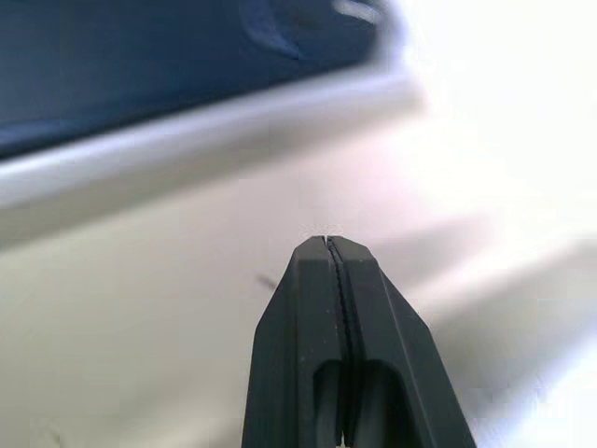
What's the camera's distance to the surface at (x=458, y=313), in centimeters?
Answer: 11.7
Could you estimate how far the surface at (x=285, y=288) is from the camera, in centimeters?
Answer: 7.2
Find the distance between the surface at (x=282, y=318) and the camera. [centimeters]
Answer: 6.6
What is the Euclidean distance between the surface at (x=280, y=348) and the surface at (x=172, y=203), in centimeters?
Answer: 6.2
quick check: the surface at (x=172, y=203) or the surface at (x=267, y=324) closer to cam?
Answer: surface at (x=267, y=324)
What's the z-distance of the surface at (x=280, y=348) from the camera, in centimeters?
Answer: 6.1
